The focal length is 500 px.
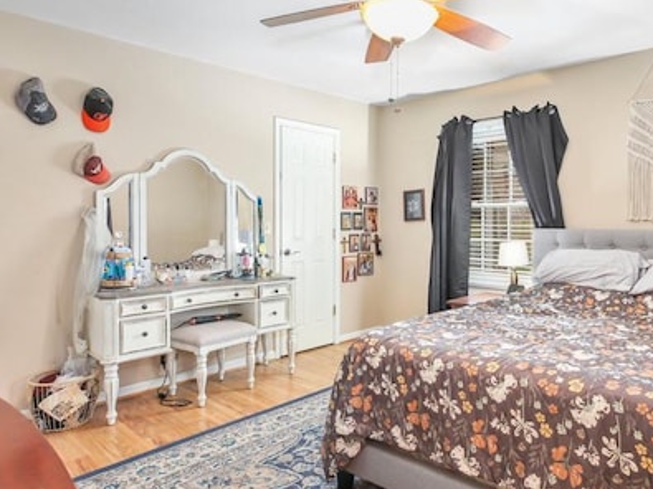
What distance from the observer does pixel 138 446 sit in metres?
2.99

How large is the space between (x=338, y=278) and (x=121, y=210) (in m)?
2.12

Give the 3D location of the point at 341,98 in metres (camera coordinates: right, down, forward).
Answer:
(0.17, -1.47, 4.91)

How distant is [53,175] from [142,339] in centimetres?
119

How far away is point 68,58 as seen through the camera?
3435 mm

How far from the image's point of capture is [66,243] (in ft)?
11.5

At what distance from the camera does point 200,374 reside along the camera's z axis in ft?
11.5

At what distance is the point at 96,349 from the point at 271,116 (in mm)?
2271

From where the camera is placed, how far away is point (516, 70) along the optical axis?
12.5 ft

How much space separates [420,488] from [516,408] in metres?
0.58

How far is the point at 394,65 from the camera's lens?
3831 millimetres

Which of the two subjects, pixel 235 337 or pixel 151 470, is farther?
pixel 235 337

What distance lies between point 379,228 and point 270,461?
306 cm

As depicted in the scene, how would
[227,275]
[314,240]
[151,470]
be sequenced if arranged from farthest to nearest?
[314,240] → [227,275] → [151,470]

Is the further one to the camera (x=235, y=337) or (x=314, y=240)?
(x=314, y=240)

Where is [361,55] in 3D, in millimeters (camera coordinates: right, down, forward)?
(270, -1423, 3648)

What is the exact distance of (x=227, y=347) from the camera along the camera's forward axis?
4.06m

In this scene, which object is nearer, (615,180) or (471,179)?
(615,180)

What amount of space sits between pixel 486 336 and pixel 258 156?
2.74 meters

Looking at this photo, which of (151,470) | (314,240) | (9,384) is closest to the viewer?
(151,470)

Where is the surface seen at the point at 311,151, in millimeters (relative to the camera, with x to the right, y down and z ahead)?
(-120, -891, 4716)

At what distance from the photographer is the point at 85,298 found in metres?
3.48

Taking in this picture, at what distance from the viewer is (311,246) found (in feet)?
15.8
